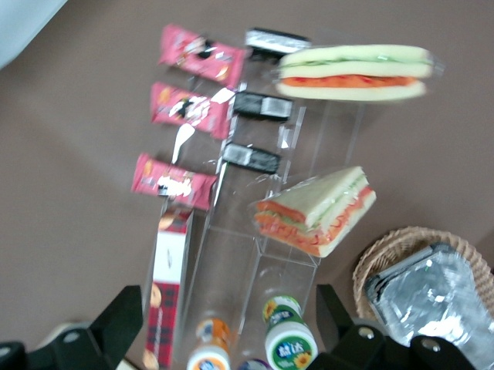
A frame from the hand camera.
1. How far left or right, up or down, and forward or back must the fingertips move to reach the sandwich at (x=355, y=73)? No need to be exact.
Right by 0.11 m; up by 0.15 m; forward by 0.16 m.
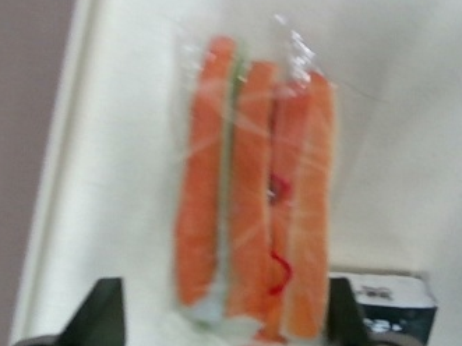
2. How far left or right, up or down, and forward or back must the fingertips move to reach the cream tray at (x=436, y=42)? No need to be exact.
Right by 0.08 m; up by 0.07 m; forward by 0.08 m.
